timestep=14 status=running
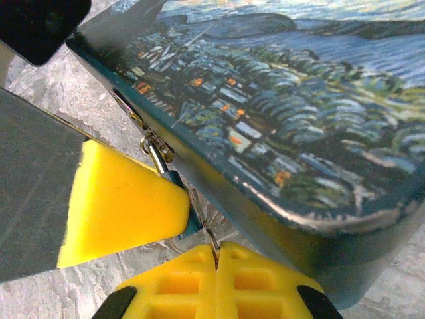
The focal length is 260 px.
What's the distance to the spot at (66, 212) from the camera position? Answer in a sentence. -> The photo places the spot at (66, 212) at a depth of 62 millimeters.
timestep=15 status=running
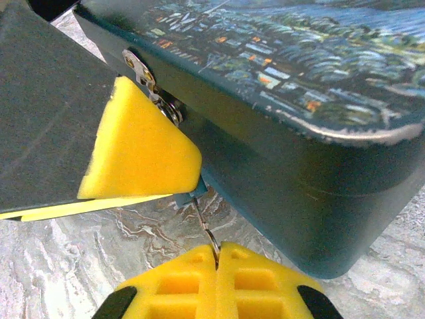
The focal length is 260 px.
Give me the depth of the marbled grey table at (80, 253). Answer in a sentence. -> The range from the camera to the marbled grey table at (80, 253) is 160 millimeters.
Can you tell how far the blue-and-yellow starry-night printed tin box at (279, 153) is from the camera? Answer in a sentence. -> Seen from the camera, the blue-and-yellow starry-night printed tin box at (279, 153) lies at a depth of 59 millimeters.
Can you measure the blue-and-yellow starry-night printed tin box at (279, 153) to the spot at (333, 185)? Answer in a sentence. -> The blue-and-yellow starry-night printed tin box at (279, 153) and the spot at (333, 185) sit about 13 millimeters from each other.
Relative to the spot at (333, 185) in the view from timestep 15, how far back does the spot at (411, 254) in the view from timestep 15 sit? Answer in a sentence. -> Compared with the spot at (333, 185) in the view from timestep 15, the spot at (411, 254) in the view from timestep 15 is farther from the lens by 56 millimeters.
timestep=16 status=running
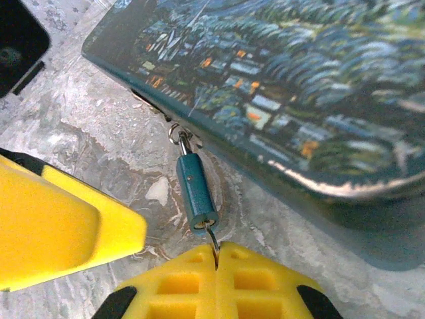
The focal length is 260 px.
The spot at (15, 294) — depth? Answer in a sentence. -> The z-distance from the camera to the spot at (15, 294) is 204 millimeters.
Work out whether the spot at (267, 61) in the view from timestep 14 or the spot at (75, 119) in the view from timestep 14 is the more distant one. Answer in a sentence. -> Between the spot at (267, 61) in the view from timestep 14 and the spot at (75, 119) in the view from timestep 14, the object deeper in the scene is the spot at (75, 119) in the view from timestep 14.
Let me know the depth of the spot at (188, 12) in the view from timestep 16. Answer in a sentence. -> From the lens, the spot at (188, 12) in the view from timestep 16 is about 83 millimeters away.
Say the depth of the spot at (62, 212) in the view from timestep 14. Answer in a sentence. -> Relative to the camera, the spot at (62, 212) in the view from timestep 14 sits at a depth of 61 millimeters.
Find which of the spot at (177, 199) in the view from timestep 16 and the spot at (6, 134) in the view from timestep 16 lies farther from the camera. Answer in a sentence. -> Ranking the spot at (177, 199) in the view from timestep 16 and the spot at (6, 134) in the view from timestep 16 by depth, the farther comes out as the spot at (6, 134) in the view from timestep 16.
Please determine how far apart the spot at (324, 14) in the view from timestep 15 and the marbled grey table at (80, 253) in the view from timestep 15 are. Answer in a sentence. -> The segment joining the spot at (324, 14) in the view from timestep 15 and the marbled grey table at (80, 253) in the view from timestep 15 has a length of 176 millimeters.
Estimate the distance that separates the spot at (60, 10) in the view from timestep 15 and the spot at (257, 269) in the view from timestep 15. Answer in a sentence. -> The spot at (60, 10) in the view from timestep 15 and the spot at (257, 269) in the view from timestep 15 are 120 millimeters apart.
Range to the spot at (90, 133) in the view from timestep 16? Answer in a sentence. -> The z-distance from the camera to the spot at (90, 133) in the view from timestep 16 is 266 millimeters.
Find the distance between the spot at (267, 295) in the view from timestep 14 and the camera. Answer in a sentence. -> Measured from the camera, the spot at (267, 295) in the view from timestep 14 is 60 millimeters away.
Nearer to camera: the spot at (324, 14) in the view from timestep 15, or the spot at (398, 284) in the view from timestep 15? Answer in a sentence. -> Of the spot at (324, 14) in the view from timestep 15 and the spot at (398, 284) in the view from timestep 15, the one in front from the camera's view is the spot at (324, 14) in the view from timestep 15.
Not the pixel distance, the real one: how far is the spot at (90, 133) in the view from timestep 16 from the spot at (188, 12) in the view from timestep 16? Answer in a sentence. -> The straight-line distance between the spot at (90, 133) in the view from timestep 16 and the spot at (188, 12) in the view from timestep 16 is 220 millimeters.
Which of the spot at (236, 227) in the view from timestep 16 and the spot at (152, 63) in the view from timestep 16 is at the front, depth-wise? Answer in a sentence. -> Between the spot at (236, 227) in the view from timestep 16 and the spot at (152, 63) in the view from timestep 16, the one that comes first in depth is the spot at (152, 63) in the view from timestep 16.
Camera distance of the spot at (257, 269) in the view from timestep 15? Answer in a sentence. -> The spot at (257, 269) in the view from timestep 15 lies at roughly 72 millimeters from the camera.
